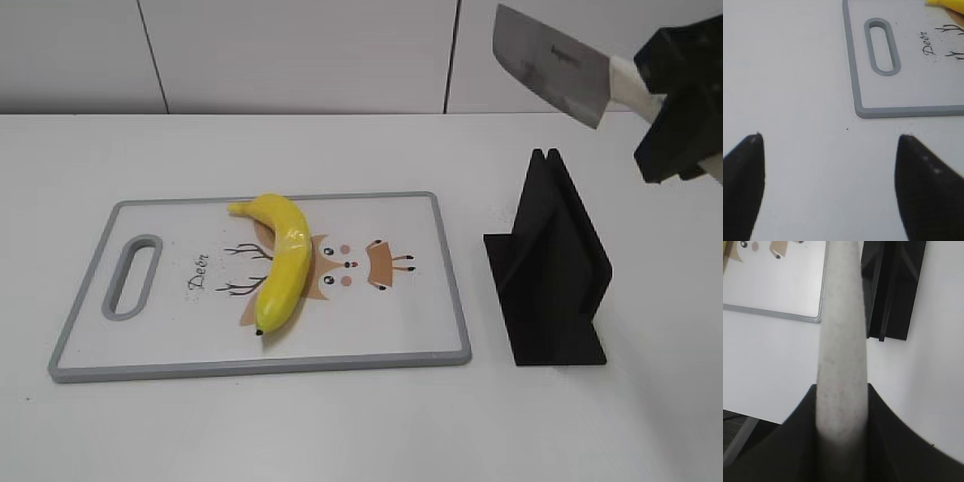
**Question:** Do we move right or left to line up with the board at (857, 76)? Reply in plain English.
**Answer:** Should be right.

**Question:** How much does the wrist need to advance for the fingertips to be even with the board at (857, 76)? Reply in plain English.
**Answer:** That'd be 29.8 cm.

